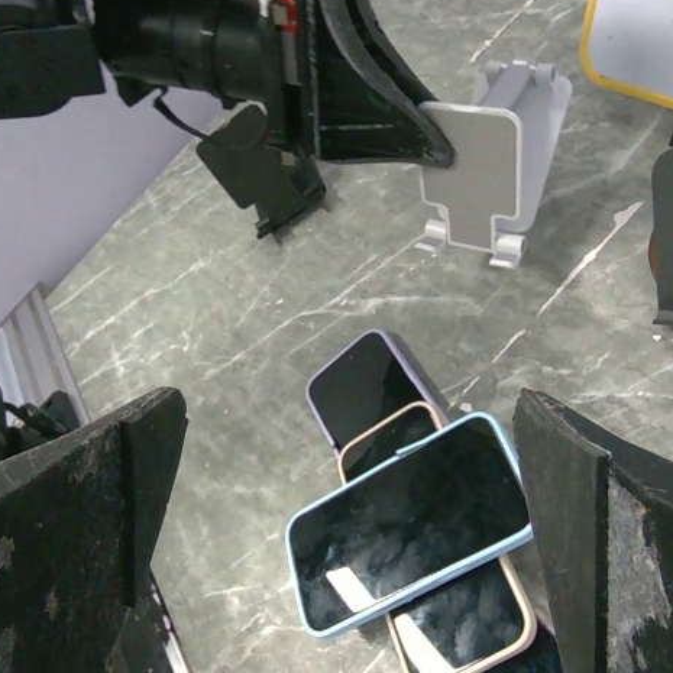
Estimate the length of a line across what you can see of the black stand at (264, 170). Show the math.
Real size ~ 9.8 cm
Edge pixels: (229, 121), (298, 216)
Size in the image = sqrt((298 - 229)**2 + (216 - 121)**2) = 117 px
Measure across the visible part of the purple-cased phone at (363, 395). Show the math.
Real size ~ 8.2 cm
Edge pixels: (318, 419), (421, 367)
Size in the image = sqrt((421 - 318)**2 + (419 - 367)**2) = 115 px
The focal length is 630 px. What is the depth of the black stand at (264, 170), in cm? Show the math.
Distance from the camera = focal length * real size / size in the image = 630 * 9.8 / 117 = 52.8 cm
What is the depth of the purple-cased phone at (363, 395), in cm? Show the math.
Distance from the camera = focal length * real size / size in the image = 630 * 8.2 / 115 = 44.9 cm
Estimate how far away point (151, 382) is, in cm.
57.5
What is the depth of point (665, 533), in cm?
7.2
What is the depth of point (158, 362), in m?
0.583
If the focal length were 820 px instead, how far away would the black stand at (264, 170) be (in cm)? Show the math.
Distance from the camera = focal length * real size / size in the image = 820 * 9.8 / 117 = 68.7 cm
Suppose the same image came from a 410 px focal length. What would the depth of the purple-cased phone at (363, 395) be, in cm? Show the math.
Distance from the camera = focal length * real size / size in the image = 410 * 8.2 / 115 = 29.2 cm
